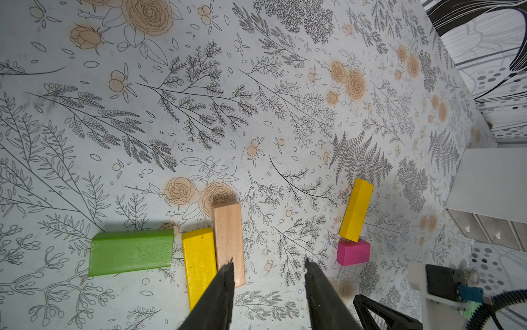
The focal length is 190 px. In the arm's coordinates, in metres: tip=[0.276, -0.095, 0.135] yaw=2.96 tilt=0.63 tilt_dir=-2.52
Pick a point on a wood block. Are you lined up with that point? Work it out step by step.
Wood block: at (226, 212)
Where the gripper would land if lowered straight down: (217, 214)
Offset right in the image: about 0.009 m
Offset up in the image: about 0.001 m
Image right, in the arm's axes = (cos(yaw), sin(yaw)) = (cos(2.96), sin(2.96)) = (-0.984, 0.181)
Image up, in the arm's axes = (-sin(yaw), cos(yaw)) = (-0.181, -0.984)
Move = offset right * image right + offset up * image up = 0.009 * (-0.984, 0.181) + 0.001 * (-0.181, -0.984) = (-0.009, 0.001) m
Target = tip + move = (0.276, -0.095) + (-0.009, 0.001) = (0.267, -0.094) m
Distance to move = sqrt((-0.009)^2 + 0.001^2) = 0.009 m
Lined up (within 0.02 m)? 0.009 < 0.02, so yes
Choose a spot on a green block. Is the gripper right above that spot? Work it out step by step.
Green block: at (123, 251)
Where the gripper would land if lowered straight down: (217, 214)
Offset right in the image: about -0.082 m
Offset up in the image: about -0.021 m
Image right, in the arm's axes = (cos(yaw), sin(yaw)) = (cos(2.96), sin(2.96)) = (-0.984, 0.181)
Image up, in the arm's axes = (-sin(yaw), cos(yaw)) = (-0.181, -0.984)
Move = offset right * image right + offset up * image up = -0.082 * (-0.984, 0.181) + (-0.021) * (-0.181, -0.984) = (0.084, 0.006) m
Target = tip + move = (0.276, -0.095) + (0.084, 0.006) = (0.360, -0.089) m
Distance to move = sqrt(0.084^2 + 0.006^2) = 0.084 m
Lined up (within 0.02 m)? 0.084 >= 0.02, so no
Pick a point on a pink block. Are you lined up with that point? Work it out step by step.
Pink block: at (352, 252)
Where the gripper would land if lowered straight down: (217, 214)
Offset right in the image: about 0.208 m
Offset up in the image: about -0.083 m
Image right, in the arm's axes = (cos(yaw), sin(yaw)) = (cos(2.96), sin(2.96)) = (-0.984, 0.181)
Image up, in the arm's axes = (-sin(yaw), cos(yaw)) = (-0.181, -0.984)
Move = offset right * image right + offset up * image up = 0.208 * (-0.984, 0.181) + (-0.083) * (-0.181, -0.984) = (-0.190, 0.119) m
Target = tip + move = (0.276, -0.095) + (-0.190, 0.119) = (0.086, 0.024) m
Distance to move = sqrt((-0.190)^2 + 0.119^2) = 0.224 m
Lined up (within 0.02 m)? 0.224 >= 0.02, so no
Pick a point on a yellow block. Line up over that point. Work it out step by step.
Yellow block: at (363, 188)
Where the gripper would land if lowered straight down: (217, 214)
Offset right in the image: about 0.227 m
Offset up in the image: about 0.011 m
Image right, in the arm's axes = (cos(yaw), sin(yaw)) = (cos(2.96), sin(2.96)) = (-0.984, 0.181)
Image up, in the arm's axes = (-sin(yaw), cos(yaw)) = (-0.181, -0.984)
Move = offset right * image right + offset up * image up = 0.227 * (-0.984, 0.181) + 0.011 * (-0.181, -0.984) = (-0.225, 0.030) m
Target = tip + move = (0.276, -0.095) + (-0.225, 0.030) = (0.051, -0.065) m
Distance to move = sqrt((-0.225)^2 + 0.030^2) = 0.227 m
Lined up to begin with (within 0.02 m)? 0.227 >= 0.02, so no
